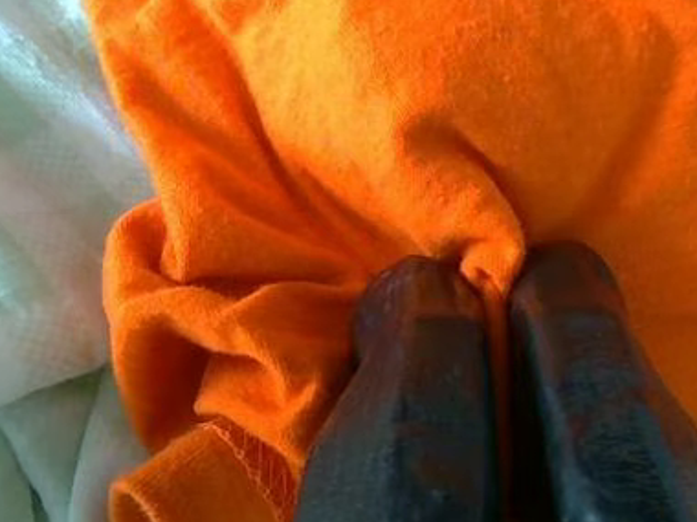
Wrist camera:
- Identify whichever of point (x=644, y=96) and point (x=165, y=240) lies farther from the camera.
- Point (x=165, y=240)
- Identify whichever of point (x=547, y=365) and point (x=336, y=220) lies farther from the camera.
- Point (x=336, y=220)
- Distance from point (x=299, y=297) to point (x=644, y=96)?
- 4.9 centimeters
